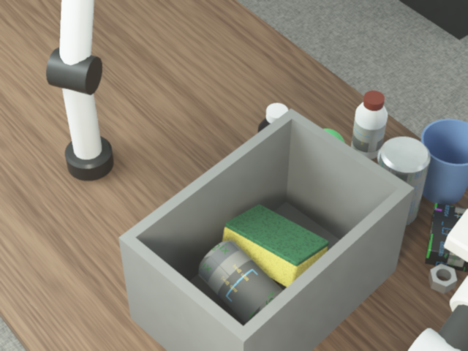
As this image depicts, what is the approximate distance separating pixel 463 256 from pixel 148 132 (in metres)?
0.564

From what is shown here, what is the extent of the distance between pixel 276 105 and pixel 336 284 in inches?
11.89

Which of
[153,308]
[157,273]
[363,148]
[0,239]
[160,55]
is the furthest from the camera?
[160,55]

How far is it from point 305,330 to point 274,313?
11.6cm

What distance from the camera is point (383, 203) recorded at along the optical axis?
1080 mm

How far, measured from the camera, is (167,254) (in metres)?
1.122

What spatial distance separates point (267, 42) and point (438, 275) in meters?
0.535

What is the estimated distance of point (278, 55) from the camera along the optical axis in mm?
1520

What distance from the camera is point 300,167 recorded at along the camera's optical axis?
1.224m

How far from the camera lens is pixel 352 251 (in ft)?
3.455

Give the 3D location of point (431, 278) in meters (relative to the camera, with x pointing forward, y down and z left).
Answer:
(1.201, 0.138, -0.262)

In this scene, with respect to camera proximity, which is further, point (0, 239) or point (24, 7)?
point (24, 7)

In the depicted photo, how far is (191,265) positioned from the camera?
1187 mm

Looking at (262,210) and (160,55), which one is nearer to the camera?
(262,210)

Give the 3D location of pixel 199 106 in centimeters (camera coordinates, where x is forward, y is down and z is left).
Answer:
(143.7, -11.0, 5.4)

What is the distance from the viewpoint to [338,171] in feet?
3.828

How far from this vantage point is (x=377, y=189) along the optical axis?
1.127 meters
